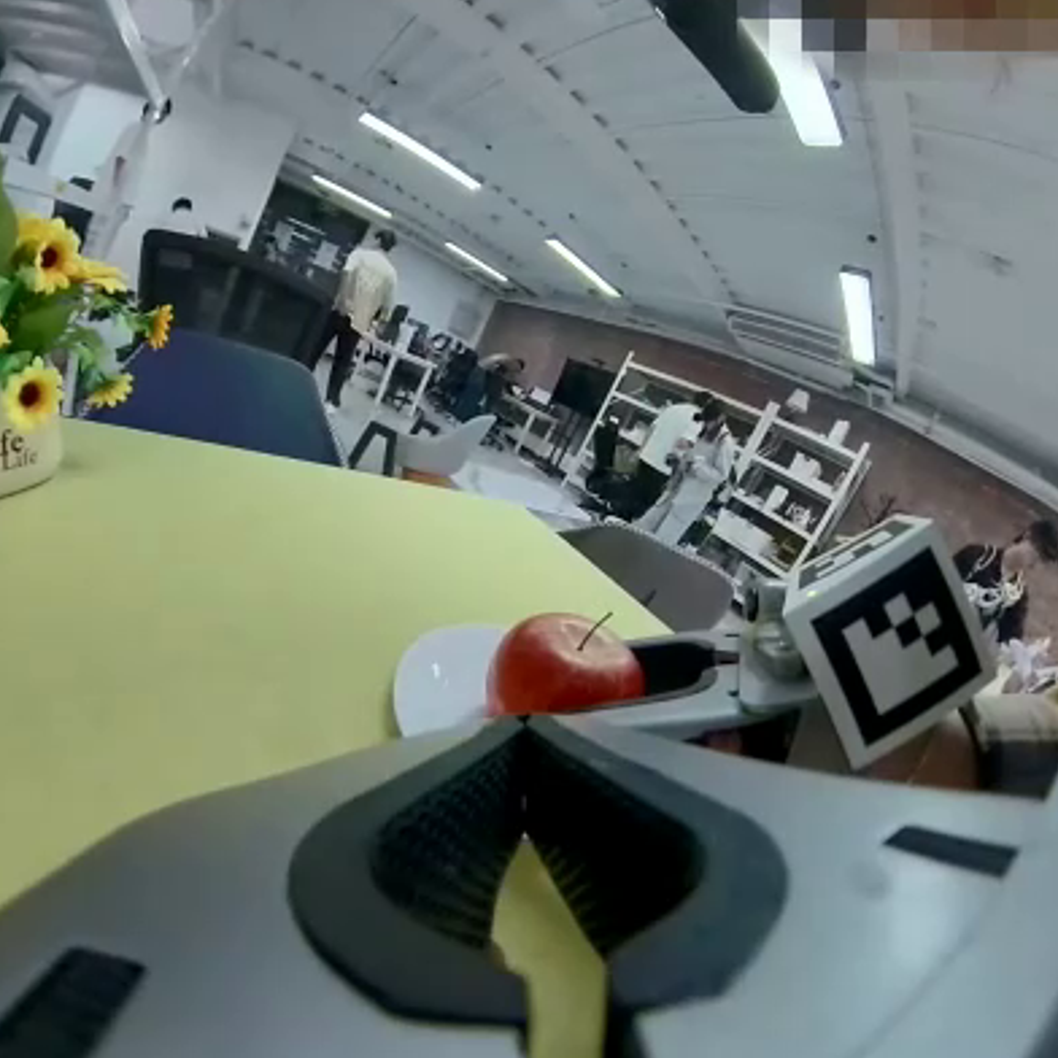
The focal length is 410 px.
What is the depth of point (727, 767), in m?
0.068
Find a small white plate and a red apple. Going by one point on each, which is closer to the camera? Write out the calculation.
Small white plate: at (441, 673), depth ≈ 23.0 cm
Red apple: at (554, 662), depth ≈ 17.8 cm
Depths: 17.8 < 23.0
Closer to the camera: red apple
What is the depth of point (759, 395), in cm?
409.0
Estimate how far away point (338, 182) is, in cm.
423.8
